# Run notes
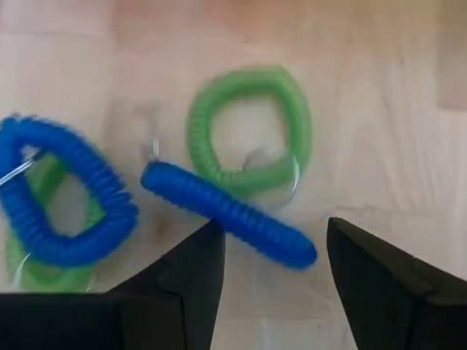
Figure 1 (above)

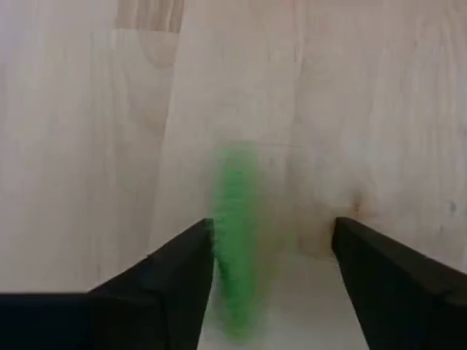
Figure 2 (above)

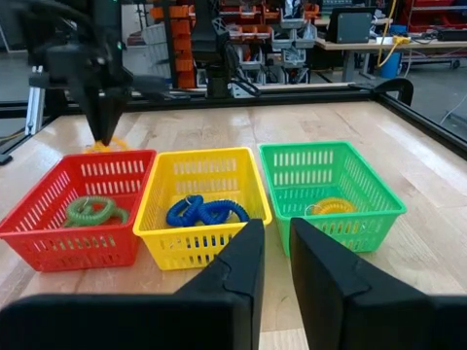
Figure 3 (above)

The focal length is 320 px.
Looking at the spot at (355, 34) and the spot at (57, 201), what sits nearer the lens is the spot at (57, 201).
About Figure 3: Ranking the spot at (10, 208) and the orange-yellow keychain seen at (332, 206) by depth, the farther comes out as the spot at (10, 208).
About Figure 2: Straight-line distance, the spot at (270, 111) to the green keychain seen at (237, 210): 1.4 inches.
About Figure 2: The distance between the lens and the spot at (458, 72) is 3.9 inches.
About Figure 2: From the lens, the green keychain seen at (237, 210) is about 4.2 inches away.
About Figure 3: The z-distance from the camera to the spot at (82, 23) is 15.2 inches.
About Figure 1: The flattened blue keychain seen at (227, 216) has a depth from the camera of 4.1 inches.
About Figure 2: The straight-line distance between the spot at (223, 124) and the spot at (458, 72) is 3.1 inches.
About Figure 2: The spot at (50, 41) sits 4.7 inches from the camera.
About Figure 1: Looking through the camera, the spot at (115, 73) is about 5.0 inches away.
